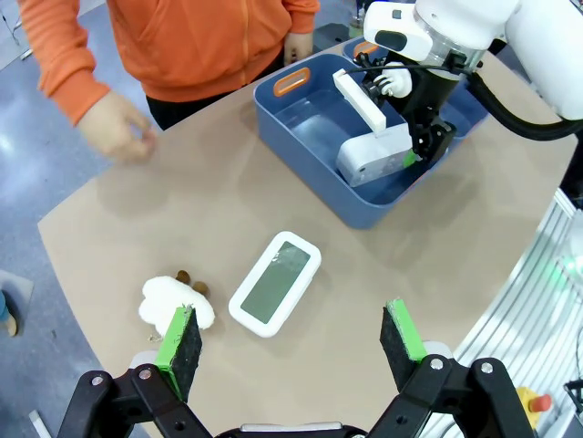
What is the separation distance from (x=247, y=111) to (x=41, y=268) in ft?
4.665

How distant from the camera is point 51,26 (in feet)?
1.021

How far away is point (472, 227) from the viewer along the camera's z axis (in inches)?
20.63

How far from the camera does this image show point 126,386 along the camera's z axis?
8.8 centimetres

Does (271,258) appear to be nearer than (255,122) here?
Yes

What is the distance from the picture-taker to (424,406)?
74mm

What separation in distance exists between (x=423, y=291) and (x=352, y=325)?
0.411 ft

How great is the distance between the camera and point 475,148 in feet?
1.974

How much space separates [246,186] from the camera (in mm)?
521

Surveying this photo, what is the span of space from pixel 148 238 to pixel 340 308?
0.303 meters

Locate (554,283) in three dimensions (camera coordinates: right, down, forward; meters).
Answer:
(0.681, 0.154, 0.653)

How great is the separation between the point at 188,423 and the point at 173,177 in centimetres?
49.5

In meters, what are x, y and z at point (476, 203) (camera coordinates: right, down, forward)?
(0.343, -0.039, 0.545)

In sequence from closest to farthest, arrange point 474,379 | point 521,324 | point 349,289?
point 474,379
point 349,289
point 521,324

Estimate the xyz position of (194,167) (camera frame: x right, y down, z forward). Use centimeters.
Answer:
(-16.1, -9.4, 52.9)

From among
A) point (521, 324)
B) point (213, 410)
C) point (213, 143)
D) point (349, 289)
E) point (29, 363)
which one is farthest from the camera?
point (29, 363)

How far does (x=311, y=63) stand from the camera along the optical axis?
54.0cm

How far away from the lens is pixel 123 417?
3.38 inches

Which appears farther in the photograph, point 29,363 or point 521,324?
point 29,363

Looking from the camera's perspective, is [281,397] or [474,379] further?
[281,397]

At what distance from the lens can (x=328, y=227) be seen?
503 millimetres

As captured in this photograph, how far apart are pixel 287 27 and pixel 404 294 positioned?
0.583m

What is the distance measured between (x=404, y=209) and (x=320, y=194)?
14.4 cm
